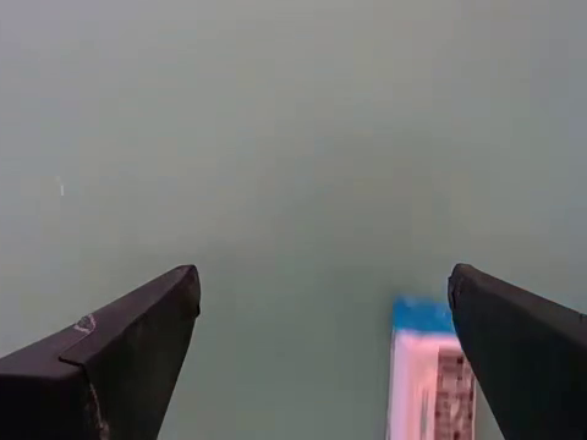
the camera and the surface at (65, 282) more than 9 inches apart? True or false? Answer: False
Distance from camera to the surface at (389, 212): does it exceed 4 inches? True or false? Answer: True
how far the surface at (389, 212) from the surface at (586, 36)
(in inches) Leave out the unit. Answer: 4.5
What's the depth to the surface at (332, 180) in inches? Leave out the unit. Answer: 6.8
